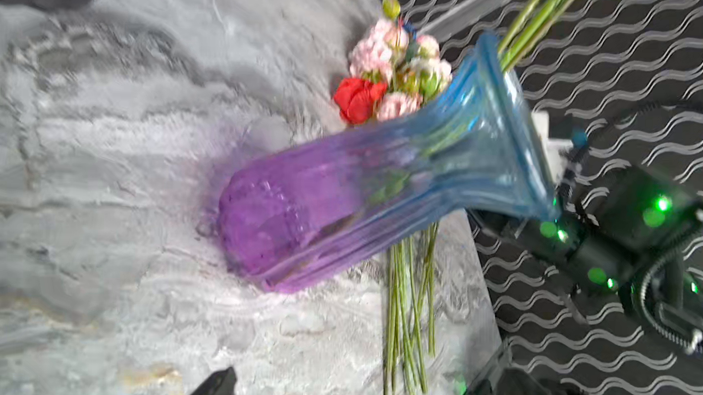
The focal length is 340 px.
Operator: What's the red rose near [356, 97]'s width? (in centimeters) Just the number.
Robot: 5.2
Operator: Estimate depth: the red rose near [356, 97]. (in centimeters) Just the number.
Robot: 43.3
